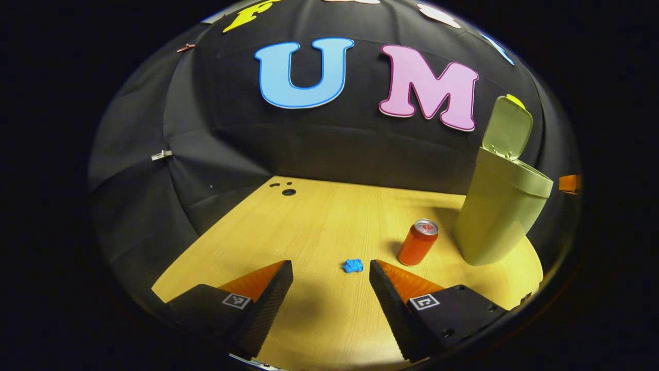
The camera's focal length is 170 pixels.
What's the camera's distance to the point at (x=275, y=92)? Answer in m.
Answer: 0.436 meters
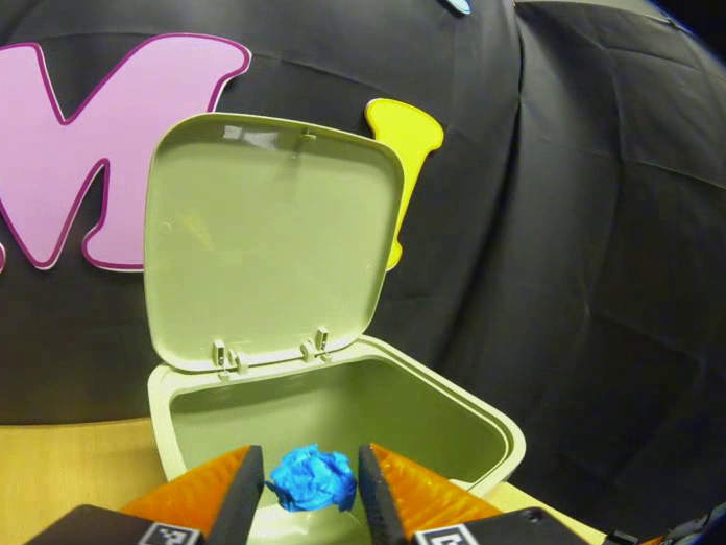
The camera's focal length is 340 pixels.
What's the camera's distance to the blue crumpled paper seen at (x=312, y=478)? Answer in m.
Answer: 0.111 meters
